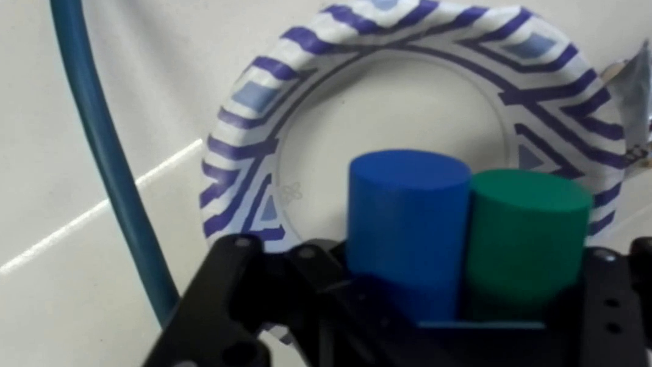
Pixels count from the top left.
From where this photo was taken, how far away is the blue cylindrical block at (407, 227)?
Options: 17.0 centimeters | 11.0 centimeters | 26.2 centimeters
-> 11.0 centimeters
how about the green cylindrical block at (528, 245), is it farther than 17 centimeters from the camera
Options: No | Yes
-> No
Depth estimate for the round plate at (252, 98), please.
Options: 13.9 centimeters | 9.8 centimeters
-> 13.9 centimeters
How far apart are the round plate at (252, 98) and the green cylindrical block at (528, 245) in real space, point to point?
Options: 28.5 centimeters | 8.9 centimeters | 15.9 centimeters | 5.0 centimeters
-> 8.9 centimeters
How much farther into the scene does the surface at (136, 323) lie than the surface at (637, 21)?
Options: 5.1 centimeters | 2.7 centimeters
-> 5.1 centimeters
Find the depth of the surface at (603, 251).
Options: 12.1 centimeters | 55.9 centimeters | 26.0 centimeters
-> 12.1 centimeters
Please report the distance between the lens and the surface at (258, 137).
Options: 15.3 centimeters | 59.3 centimeters | 116.6 centimeters | 30.1 centimeters
-> 15.3 centimeters
Which is nearer to the camera, would you say: the surface at (321, 33) or the surface at (70, 231)?
Options: the surface at (321, 33) | the surface at (70, 231)
-> the surface at (321, 33)
